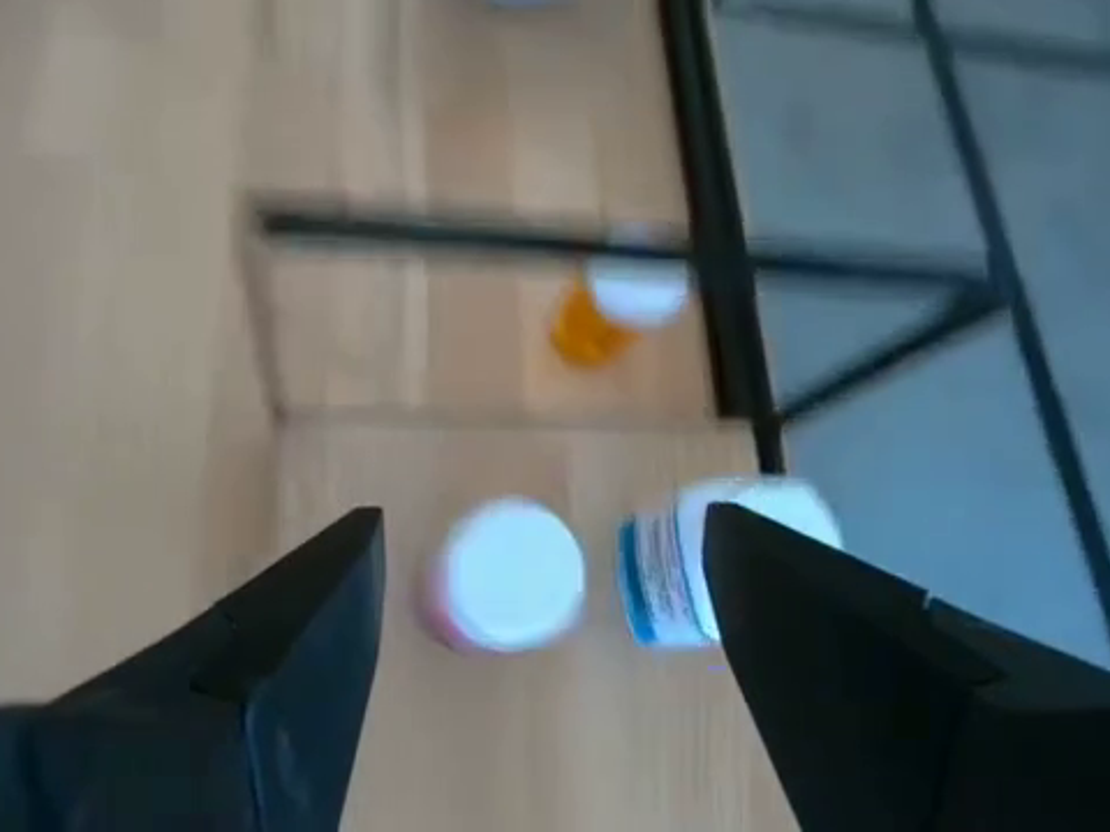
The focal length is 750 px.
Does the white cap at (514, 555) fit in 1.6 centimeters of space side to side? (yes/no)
No
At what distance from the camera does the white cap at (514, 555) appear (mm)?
The white cap at (514, 555) has a depth from the camera of 194 millimeters.
